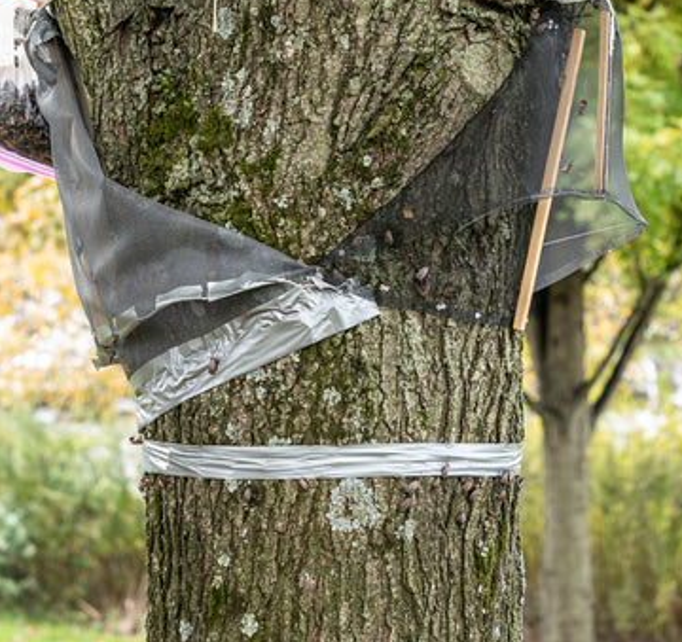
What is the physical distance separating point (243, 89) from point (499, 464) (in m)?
0.80

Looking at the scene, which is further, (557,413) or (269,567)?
(557,413)

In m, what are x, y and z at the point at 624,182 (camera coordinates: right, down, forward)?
(0.54, -0.26, 4.66)

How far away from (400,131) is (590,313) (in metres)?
16.6

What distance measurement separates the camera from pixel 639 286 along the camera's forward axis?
14.0 meters

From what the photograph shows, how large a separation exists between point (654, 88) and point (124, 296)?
23.5ft

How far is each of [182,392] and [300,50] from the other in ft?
2.08

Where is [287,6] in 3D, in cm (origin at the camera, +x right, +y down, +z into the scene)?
(-9, -55, 427)

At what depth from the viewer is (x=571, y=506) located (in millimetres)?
13489

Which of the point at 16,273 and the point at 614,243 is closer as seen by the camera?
the point at 614,243

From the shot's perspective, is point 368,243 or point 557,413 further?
point 557,413

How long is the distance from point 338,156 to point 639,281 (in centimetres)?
975

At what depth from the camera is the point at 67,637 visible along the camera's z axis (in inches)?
560

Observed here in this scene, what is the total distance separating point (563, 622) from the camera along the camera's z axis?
1351 cm

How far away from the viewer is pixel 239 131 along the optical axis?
4.27 metres

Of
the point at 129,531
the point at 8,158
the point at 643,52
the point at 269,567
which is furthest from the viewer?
the point at 129,531

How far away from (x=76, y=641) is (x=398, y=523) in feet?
33.3

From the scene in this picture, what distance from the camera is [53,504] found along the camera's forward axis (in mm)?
14923

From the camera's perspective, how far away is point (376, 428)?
4.14 m

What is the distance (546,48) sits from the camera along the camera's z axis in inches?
175

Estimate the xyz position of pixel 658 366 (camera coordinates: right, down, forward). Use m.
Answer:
(3.21, 0.46, 24.68)

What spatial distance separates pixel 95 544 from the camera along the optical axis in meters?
15.0

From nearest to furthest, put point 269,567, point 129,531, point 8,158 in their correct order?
point 269,567, point 8,158, point 129,531
